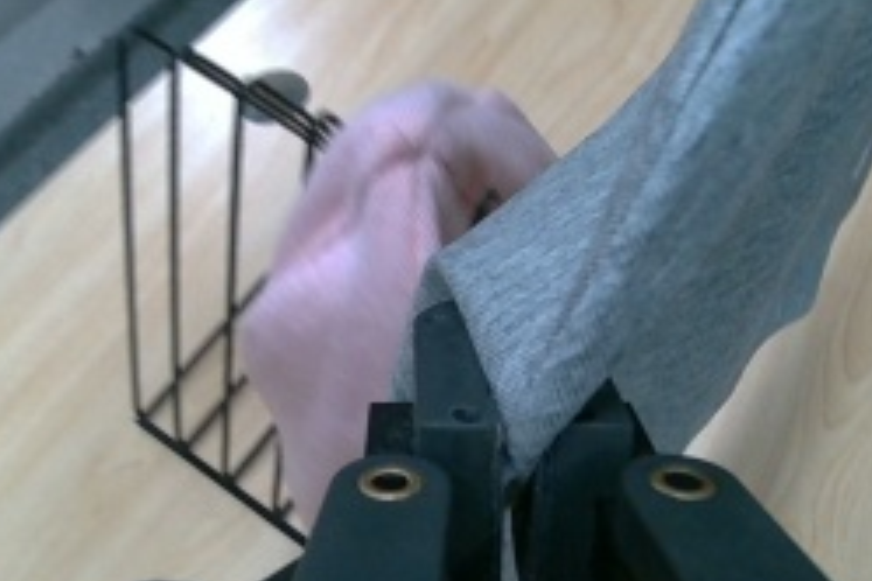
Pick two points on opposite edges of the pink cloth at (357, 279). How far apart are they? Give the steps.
Actual size ≈ 12.6 cm
Edge pixels: (271, 412), (480, 93)
Size in pixels = √((480 - 271)² + (412 - 93)²) = 381 px
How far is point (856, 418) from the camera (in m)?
0.354
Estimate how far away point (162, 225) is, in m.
0.457
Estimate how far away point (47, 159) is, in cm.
132.8
